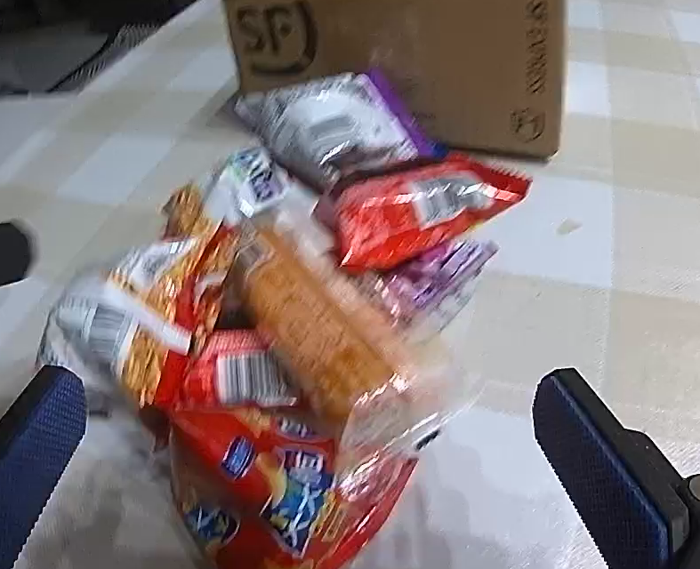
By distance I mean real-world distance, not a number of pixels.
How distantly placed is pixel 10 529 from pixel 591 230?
287mm

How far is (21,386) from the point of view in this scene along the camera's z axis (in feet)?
0.88

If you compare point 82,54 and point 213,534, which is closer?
point 213,534

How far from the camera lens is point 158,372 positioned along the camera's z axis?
0.630 ft

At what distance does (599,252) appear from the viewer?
26.7 cm

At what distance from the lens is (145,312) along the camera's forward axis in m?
0.20

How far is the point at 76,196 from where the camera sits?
380 mm

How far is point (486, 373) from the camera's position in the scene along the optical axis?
234 mm

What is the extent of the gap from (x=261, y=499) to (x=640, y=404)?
0.16 m

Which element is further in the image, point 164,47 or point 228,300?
point 164,47

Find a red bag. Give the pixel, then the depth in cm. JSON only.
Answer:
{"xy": [285, 514], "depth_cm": 15.3}

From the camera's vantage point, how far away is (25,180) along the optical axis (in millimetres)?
409

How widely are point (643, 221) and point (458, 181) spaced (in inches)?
5.50

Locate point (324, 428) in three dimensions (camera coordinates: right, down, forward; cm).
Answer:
(-0.8, 4.8, 17.8)

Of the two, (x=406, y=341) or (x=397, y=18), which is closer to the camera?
(x=406, y=341)

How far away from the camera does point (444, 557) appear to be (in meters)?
0.18

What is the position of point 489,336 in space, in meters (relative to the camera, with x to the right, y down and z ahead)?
(0.065, 0.025, 0.247)

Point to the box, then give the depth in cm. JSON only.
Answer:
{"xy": [409, 34], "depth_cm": 28.3}

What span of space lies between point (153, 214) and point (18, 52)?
2.55 meters
